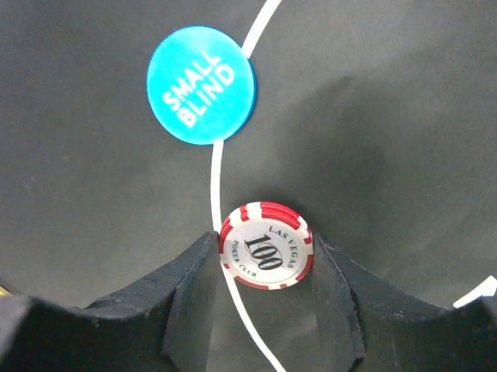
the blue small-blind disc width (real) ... 0.05m.
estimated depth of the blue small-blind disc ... 0.15m.
